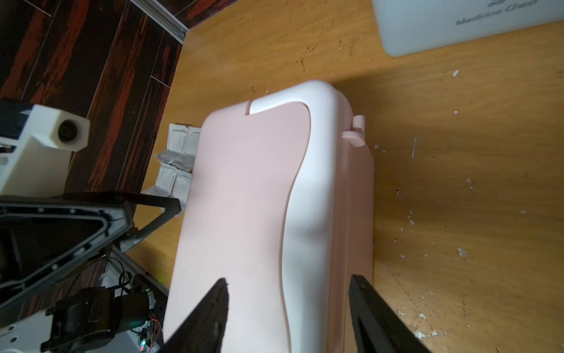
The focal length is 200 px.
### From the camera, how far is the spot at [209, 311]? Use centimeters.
I'd estimate 7.5 centimeters.

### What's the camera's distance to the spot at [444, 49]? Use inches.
The camera is 9.3 inches from the spot at [444, 49].

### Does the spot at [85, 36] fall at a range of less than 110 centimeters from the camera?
Yes.

